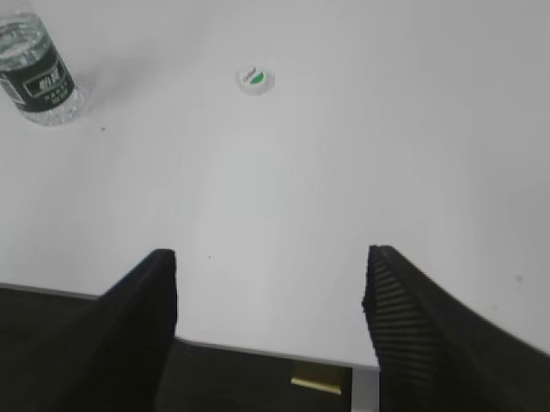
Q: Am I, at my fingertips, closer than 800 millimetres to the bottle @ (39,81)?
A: Yes
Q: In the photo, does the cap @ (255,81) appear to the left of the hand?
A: Yes
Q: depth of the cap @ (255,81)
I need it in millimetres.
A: 405
